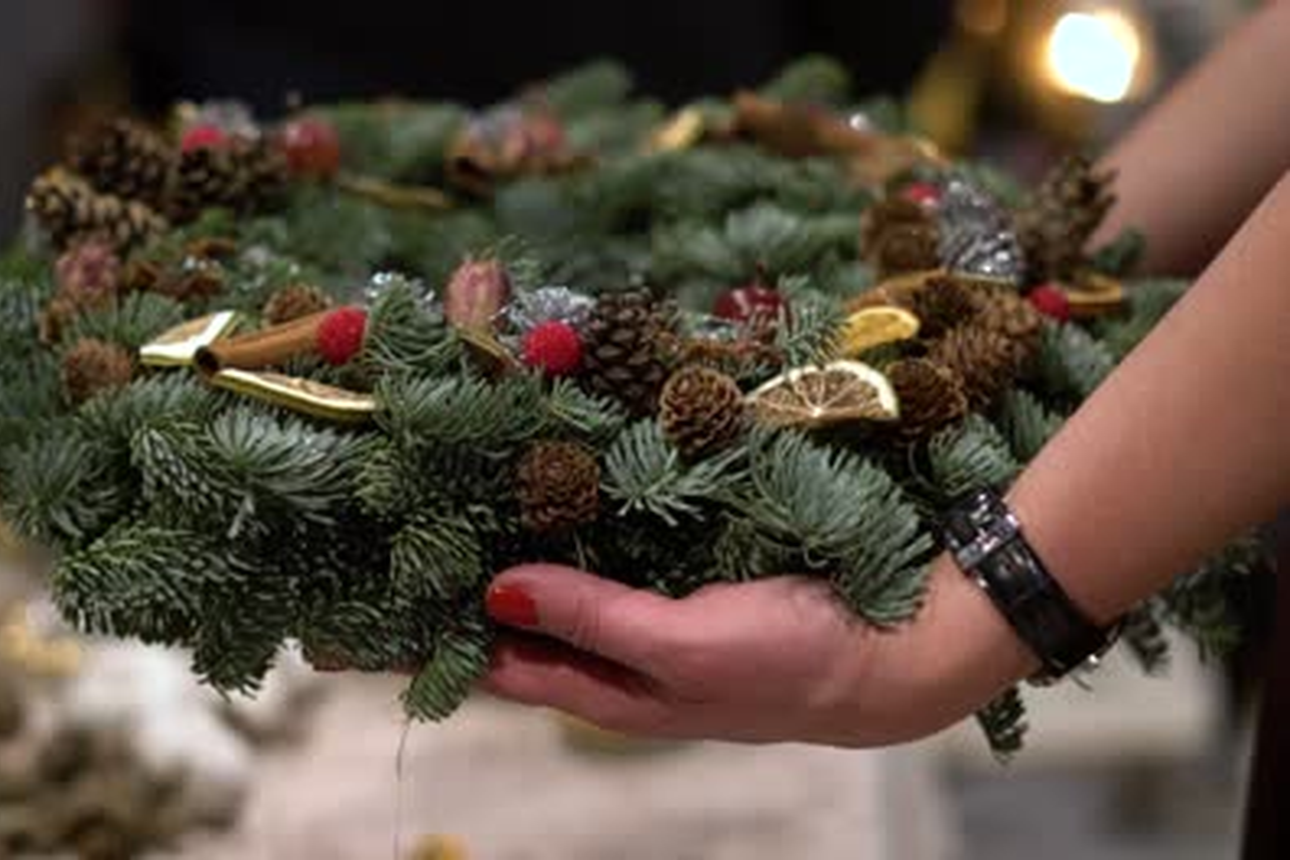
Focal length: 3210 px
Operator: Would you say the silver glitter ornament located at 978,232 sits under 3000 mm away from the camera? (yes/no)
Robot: yes
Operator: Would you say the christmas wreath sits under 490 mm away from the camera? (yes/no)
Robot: no
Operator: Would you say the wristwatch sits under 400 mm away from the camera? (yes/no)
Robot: no
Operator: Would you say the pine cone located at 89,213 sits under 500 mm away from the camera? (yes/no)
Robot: no
